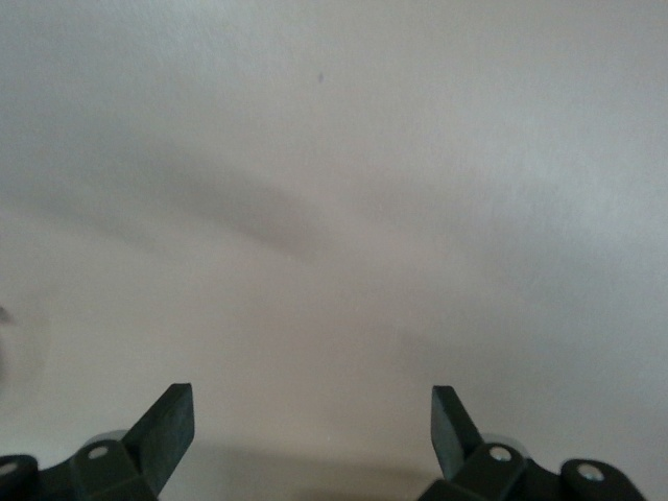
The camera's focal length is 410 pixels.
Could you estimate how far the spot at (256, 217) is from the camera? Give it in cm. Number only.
28
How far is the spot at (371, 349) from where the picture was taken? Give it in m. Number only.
0.32
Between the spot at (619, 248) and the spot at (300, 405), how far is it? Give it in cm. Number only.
27
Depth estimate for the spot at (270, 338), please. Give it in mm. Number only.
315
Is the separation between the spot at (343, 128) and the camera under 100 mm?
no
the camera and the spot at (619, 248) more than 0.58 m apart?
no
